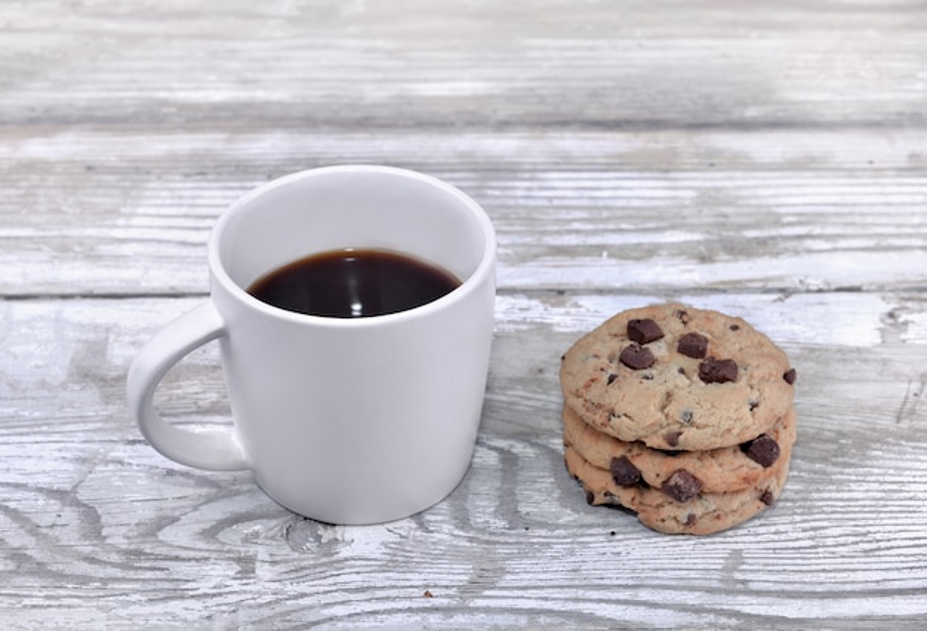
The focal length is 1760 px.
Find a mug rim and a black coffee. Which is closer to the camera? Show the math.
Mug rim: at (370, 319), depth ≈ 53.2 cm
Black coffee: at (353, 283), depth ≈ 60.2 cm
Compare the depths: 53.2 < 60.2
Answer: mug rim
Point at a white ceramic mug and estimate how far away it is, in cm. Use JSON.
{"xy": [338, 371], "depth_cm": 54.1}
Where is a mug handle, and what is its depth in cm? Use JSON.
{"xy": [153, 376], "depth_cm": 54.8}
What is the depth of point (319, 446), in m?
0.565
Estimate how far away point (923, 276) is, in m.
0.721
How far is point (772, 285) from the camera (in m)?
0.716
